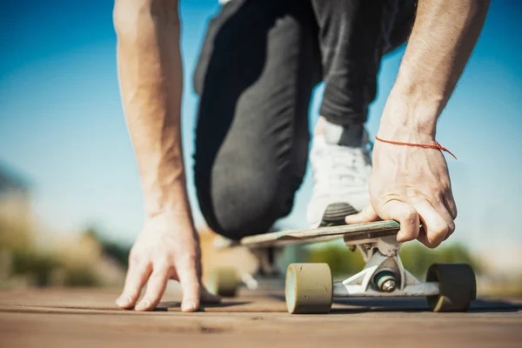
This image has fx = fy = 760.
The bigger of the two, the red bracelet located at 418,145 or the skateboard truck located at 378,280, is the skateboard truck.
From the viewpoint of this photo, the skateboard truck located at 378,280 is 0.953 m away.
